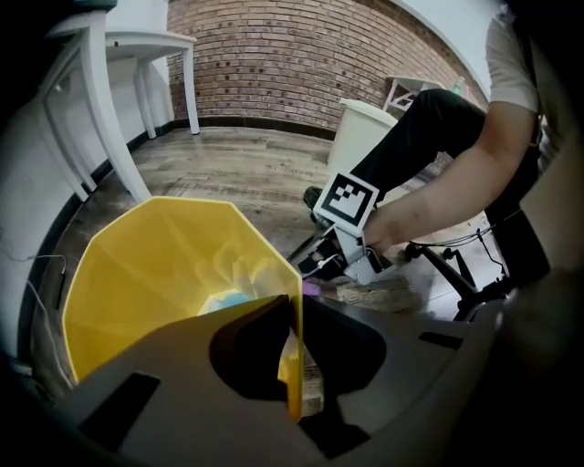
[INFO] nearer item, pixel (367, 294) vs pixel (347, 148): Pixel (367, 294).
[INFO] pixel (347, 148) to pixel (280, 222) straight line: 56.5 centimetres.
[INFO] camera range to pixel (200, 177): 56.4 centimetres.
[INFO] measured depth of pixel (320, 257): 18.8 centimetres.
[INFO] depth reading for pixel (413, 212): 15.5 centimetres.
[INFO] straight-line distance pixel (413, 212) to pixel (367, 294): 32.9 centimetres.
